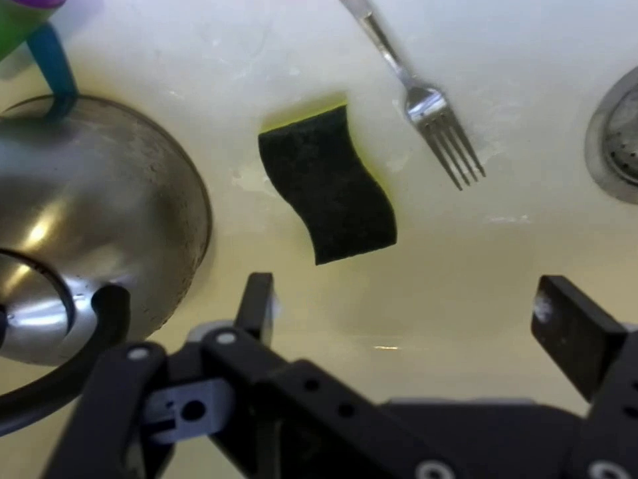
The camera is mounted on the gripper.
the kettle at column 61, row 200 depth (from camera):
289 millimetres
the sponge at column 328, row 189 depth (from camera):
364 millimetres
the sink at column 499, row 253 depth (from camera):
399 millimetres
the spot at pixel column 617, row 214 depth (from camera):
377 millimetres
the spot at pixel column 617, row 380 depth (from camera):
94 millimetres
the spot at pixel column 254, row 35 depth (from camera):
332 millimetres
